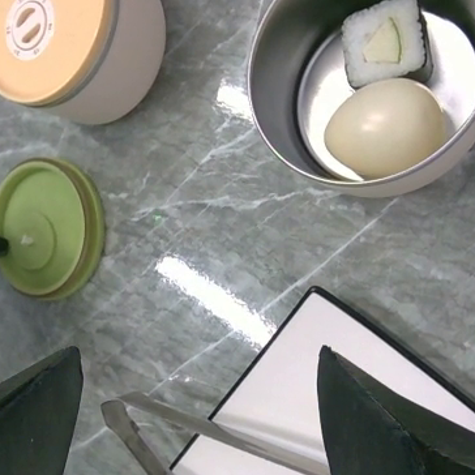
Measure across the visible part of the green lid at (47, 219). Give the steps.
True span ≈ 10.7 cm
Opposite edges: (47, 159), (47, 298)
Span in the image = 298 - 159 = 139 px
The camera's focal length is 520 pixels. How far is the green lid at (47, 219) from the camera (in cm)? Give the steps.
Distance from the camera = focal length × true span / span in the image = 520 × 10.7 / 139 = 40.0 cm
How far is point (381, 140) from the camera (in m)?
0.253
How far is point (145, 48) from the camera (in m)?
0.334
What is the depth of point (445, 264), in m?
0.285
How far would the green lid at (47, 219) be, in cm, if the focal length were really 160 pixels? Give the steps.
Distance from the camera = focal length × true span / span in the image = 160 × 10.7 / 139 = 12.3 cm
